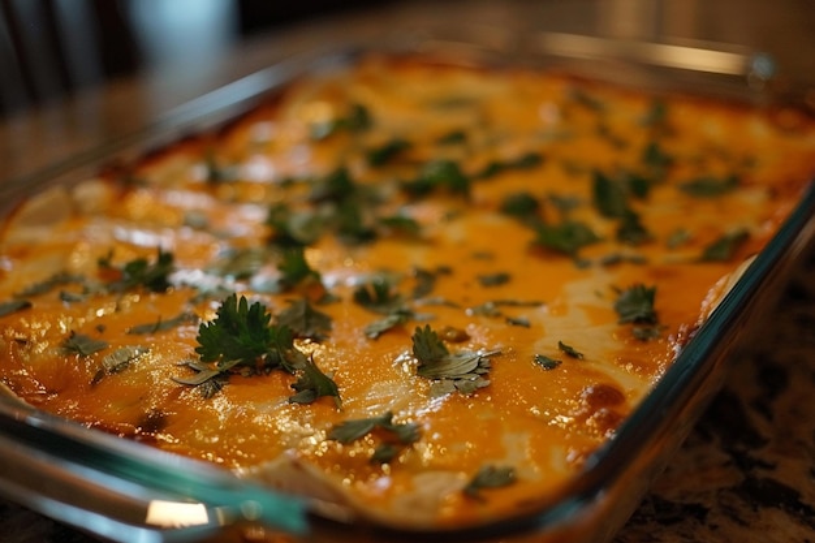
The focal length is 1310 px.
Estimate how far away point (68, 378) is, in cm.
36.8
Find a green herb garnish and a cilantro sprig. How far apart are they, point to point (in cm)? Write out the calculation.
Green herb garnish: at (384, 430), depth ≈ 33.6 cm
Cilantro sprig: at (253, 352), depth ≈ 36.6 cm
Offset across the image ≈ 4.1 cm
Depth offset = 36.6 − 33.6 = 3.0 cm
Total distance = √(offset across the image² + depth offset²) = √(4.1² + 3.0²) = 5.1 cm
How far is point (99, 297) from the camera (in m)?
0.408
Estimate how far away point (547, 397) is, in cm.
34.7
